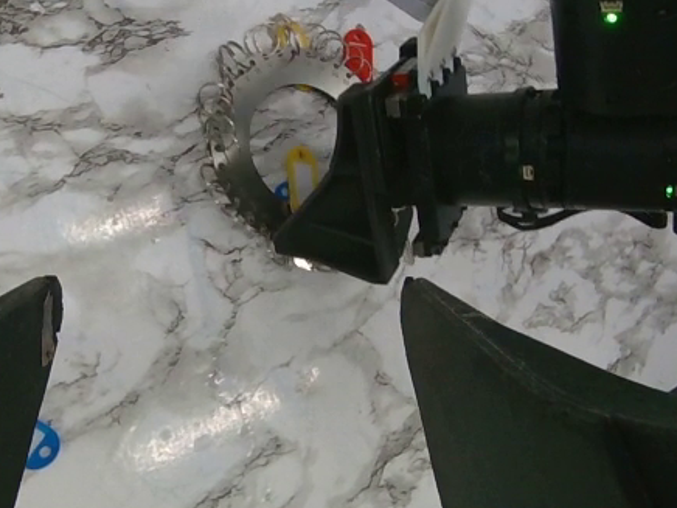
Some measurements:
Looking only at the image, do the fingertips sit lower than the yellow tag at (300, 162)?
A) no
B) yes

B)

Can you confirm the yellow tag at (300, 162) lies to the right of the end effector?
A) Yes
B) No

A)

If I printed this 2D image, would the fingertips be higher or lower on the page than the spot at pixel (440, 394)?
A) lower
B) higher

B)

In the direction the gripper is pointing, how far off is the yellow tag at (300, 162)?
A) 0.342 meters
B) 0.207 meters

B)

